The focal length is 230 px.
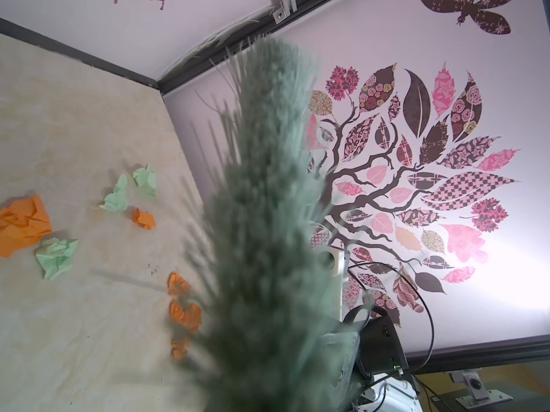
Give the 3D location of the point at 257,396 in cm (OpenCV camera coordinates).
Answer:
(-0.5, 4.5, 6.0)

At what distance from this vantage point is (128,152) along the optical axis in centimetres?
47.6

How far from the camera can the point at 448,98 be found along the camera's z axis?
0.601 m

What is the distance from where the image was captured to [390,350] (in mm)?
293

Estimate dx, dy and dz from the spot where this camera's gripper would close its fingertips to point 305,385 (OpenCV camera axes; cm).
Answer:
(1.3, -0.3, -3.3)

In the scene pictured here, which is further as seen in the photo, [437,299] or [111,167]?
[437,299]

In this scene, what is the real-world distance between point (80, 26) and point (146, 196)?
326mm

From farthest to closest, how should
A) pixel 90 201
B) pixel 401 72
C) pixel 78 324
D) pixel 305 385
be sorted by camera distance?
pixel 401 72
pixel 90 201
pixel 78 324
pixel 305 385

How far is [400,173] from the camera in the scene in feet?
2.157

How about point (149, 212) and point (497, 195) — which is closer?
point (149, 212)

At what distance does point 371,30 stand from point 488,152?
42.3 centimetres

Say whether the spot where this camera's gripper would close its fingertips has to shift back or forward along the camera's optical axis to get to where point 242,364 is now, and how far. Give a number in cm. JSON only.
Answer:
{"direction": "back", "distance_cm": 4.2}

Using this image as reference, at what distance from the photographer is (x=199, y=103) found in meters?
0.704

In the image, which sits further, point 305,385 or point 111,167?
point 111,167

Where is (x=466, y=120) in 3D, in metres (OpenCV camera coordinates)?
(0.490, -0.206, 0.605)

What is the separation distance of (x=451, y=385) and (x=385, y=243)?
45.1cm

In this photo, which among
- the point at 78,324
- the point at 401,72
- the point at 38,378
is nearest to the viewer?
the point at 38,378

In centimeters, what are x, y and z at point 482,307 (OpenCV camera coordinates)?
(59.0, 27.0, 69.6)

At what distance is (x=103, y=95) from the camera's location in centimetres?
45.2

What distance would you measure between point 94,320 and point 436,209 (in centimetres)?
79.7

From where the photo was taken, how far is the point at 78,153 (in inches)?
14.63

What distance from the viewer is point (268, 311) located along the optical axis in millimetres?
60

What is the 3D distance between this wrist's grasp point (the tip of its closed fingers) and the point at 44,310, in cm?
34.8

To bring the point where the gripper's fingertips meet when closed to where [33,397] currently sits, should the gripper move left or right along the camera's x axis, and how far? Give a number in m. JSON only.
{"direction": "left", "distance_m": 0.265}

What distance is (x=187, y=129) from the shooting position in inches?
28.62

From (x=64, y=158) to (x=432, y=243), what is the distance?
86.7 centimetres

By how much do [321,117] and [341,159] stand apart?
126mm
